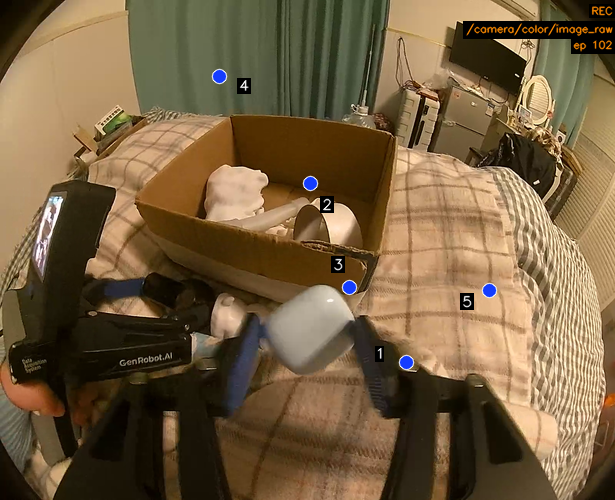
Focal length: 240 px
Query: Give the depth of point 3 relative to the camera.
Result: 0.167 meters
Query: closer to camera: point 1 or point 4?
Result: Point 1
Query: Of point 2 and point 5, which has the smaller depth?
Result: Point 5
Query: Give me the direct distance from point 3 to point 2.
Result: 0.204 meters
